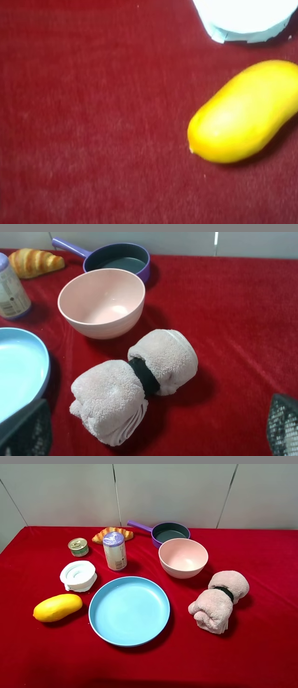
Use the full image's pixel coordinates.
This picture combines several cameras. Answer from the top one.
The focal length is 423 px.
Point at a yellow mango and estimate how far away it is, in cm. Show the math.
Location: (251, 111)
Endpoints: (202, 157), (295, 64)
Size in the image = √((295 − 202)² + (157 − 64)²) = 132 px
Physical size ≈ 11.4 cm
Distance = focal length × physical size ÷ size in the image = 423 × 11.4 ÷ 132 = 36.5 cm
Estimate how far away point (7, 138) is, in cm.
40.7
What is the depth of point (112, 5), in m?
0.44
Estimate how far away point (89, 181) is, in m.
0.39
